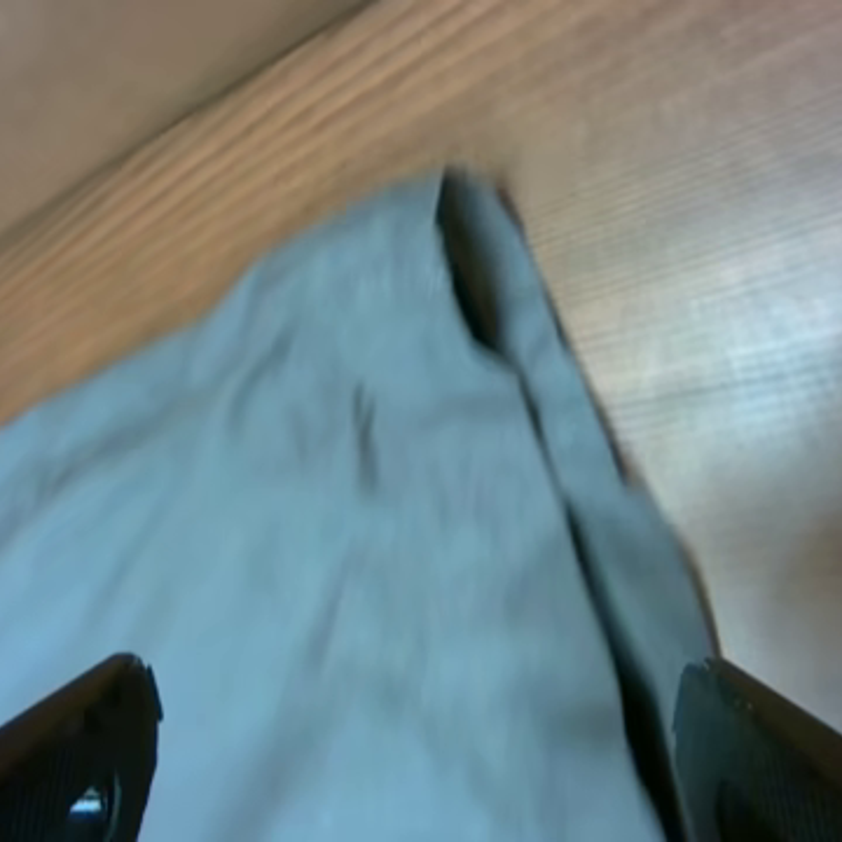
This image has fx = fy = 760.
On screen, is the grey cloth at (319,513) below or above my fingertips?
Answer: above
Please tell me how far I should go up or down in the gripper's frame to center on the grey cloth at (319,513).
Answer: down: 8.2 centimetres
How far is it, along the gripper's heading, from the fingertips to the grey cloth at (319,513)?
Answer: ~17.6 centimetres
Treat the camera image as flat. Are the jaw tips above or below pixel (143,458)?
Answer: below
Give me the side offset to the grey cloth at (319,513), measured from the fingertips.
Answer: left: 3.7 centimetres
